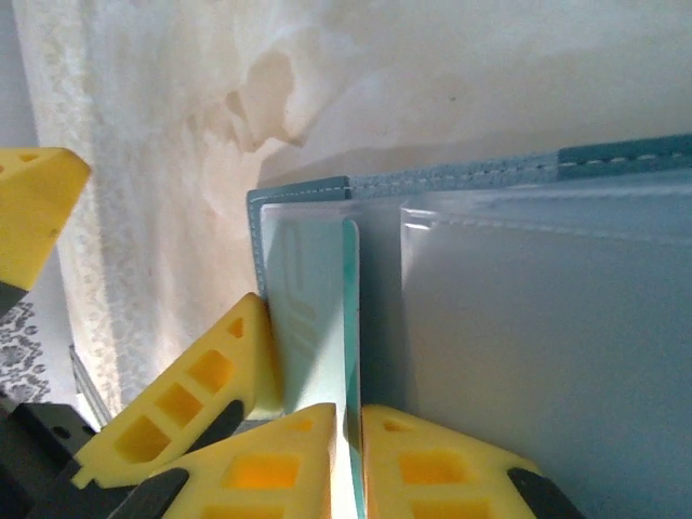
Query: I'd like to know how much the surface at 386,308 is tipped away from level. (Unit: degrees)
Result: 5°
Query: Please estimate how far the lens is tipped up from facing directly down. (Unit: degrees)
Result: 50°
